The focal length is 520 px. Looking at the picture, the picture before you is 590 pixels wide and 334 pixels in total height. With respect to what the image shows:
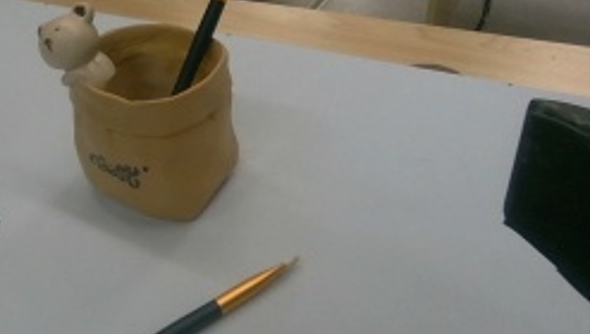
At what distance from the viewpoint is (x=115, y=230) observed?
258 millimetres

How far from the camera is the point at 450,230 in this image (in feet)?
0.85

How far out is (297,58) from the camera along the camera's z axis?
37.8 cm

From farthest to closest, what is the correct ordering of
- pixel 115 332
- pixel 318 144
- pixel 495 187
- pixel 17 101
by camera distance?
pixel 17 101
pixel 318 144
pixel 495 187
pixel 115 332

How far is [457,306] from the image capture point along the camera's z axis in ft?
0.75

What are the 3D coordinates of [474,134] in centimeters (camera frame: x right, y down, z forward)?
(9.9, -1.9, 31.2)

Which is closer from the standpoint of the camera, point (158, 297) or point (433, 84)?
point (158, 297)

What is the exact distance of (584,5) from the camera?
1.93 m

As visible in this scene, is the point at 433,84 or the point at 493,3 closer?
the point at 433,84

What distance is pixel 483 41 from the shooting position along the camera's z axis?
429mm

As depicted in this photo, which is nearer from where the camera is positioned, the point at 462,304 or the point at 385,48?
the point at 462,304

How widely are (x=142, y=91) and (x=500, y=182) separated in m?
0.19

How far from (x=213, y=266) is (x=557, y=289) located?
0.14m

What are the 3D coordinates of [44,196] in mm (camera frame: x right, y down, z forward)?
(-141, 17, 275)

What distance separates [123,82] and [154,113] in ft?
0.23

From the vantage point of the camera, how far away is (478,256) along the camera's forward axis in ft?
0.81

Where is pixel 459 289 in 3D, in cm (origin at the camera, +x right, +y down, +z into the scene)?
(6.7, 5.1, 23.5)

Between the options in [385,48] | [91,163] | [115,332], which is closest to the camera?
[115,332]

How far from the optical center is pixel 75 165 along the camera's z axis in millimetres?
294

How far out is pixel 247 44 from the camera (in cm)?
39.6

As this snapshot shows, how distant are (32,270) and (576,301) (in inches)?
9.37

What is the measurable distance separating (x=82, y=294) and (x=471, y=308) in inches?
6.59

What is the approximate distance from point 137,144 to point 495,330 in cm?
16.5
